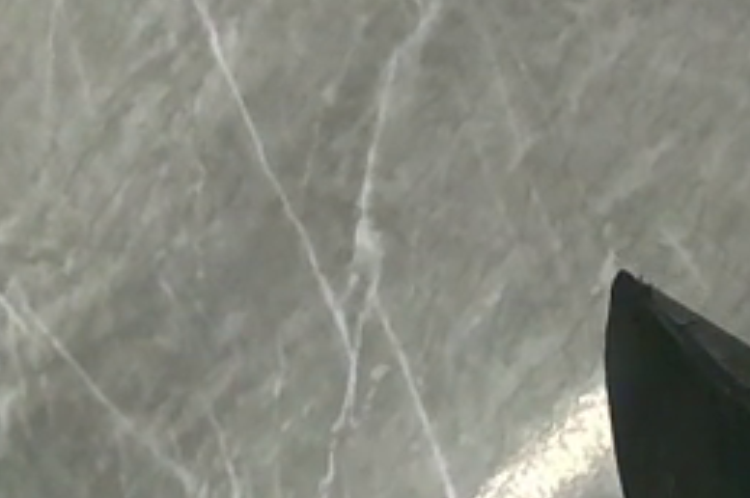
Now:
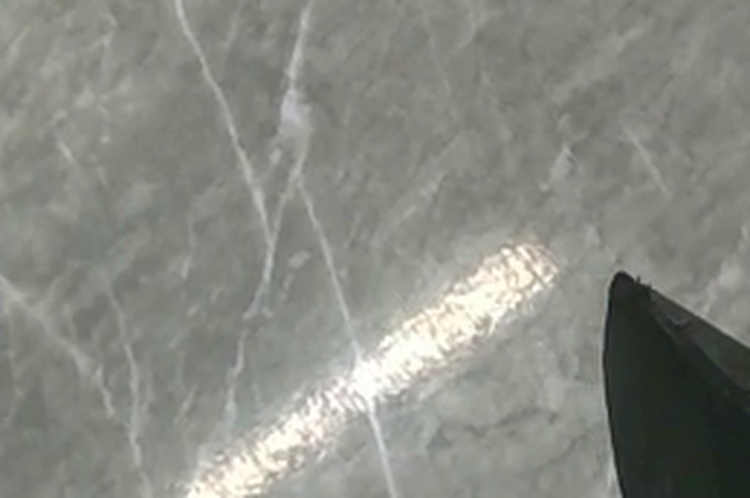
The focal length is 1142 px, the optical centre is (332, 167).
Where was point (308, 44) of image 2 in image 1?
[376, 177]
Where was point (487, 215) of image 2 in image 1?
[546, 319]
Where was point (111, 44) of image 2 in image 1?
[202, 190]
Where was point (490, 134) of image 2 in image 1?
[543, 246]
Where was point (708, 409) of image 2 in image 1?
on the gripper
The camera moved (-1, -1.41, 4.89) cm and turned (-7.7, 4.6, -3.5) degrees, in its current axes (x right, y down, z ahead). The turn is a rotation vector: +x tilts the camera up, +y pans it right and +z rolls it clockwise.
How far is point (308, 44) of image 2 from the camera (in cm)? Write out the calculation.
In image 1: (376, 177)
Lens distortion: small
Corrected for the turn = (376, 177) rotated by (7.7, -4.6, 3.5) degrees = (288, 23)
Disparity in y = 23 - 44 = -21 px
Pixels from centre = 23 - 167 = -144 px
Depth = (focal length * move down - pixels from centre * move ahead) / disparity = (1142 * (-1.41) - (-144) * 4.89) / (-21) = (-1610.22 - (-704.16)) / (-21) = -906.06 / (-21) = 43.1 cm
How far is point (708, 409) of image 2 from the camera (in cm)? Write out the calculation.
In image 1: it moves with the camera, so can't triangulate
Depth ≈ 10.7 cm
